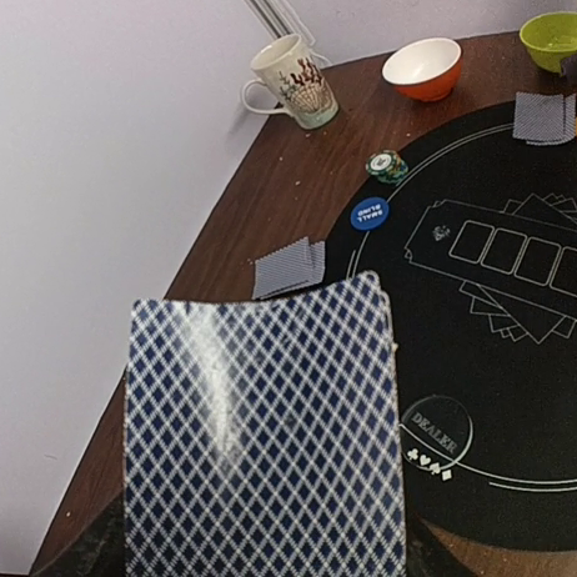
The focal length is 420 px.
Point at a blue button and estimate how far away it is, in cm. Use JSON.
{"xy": [370, 214], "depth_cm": 46.4}
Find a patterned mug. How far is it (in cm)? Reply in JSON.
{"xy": [284, 68], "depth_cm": 55.3}
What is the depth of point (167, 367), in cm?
8.9
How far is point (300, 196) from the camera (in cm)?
57.1
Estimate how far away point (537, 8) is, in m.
0.437
